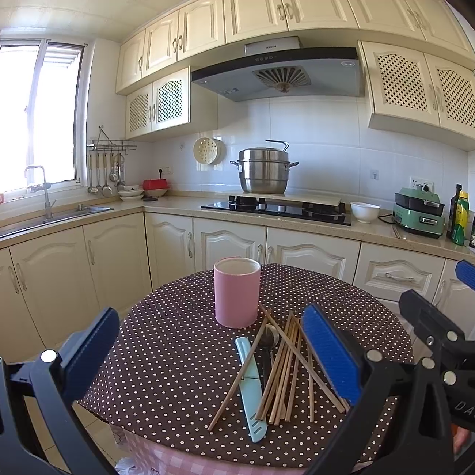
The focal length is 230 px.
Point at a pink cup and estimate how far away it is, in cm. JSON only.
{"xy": [240, 304], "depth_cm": 37.1}
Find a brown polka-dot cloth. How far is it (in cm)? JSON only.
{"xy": [168, 371], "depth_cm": 28.6}
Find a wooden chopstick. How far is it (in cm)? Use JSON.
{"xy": [256, 340], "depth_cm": 32.7}
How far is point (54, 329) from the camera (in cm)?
93.7
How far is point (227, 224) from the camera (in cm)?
105.5
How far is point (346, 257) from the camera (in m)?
0.765
